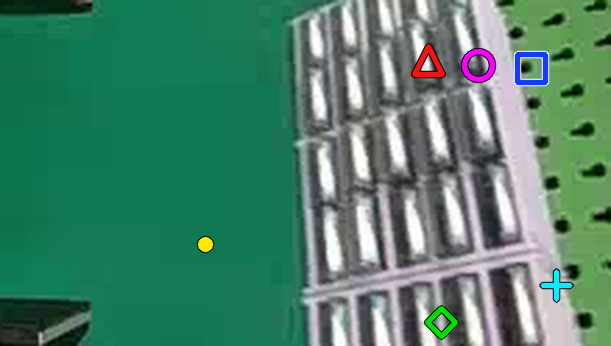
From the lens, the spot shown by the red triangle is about 56.0 centimetres away.
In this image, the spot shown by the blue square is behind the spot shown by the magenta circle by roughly 16.5 centimetres.
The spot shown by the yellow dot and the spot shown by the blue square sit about 44.9 centimetres from each other.
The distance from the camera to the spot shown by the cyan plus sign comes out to 54.1 centimetres.
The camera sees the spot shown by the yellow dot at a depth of 47.9 centimetres.
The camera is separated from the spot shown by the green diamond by 50.1 centimetres.
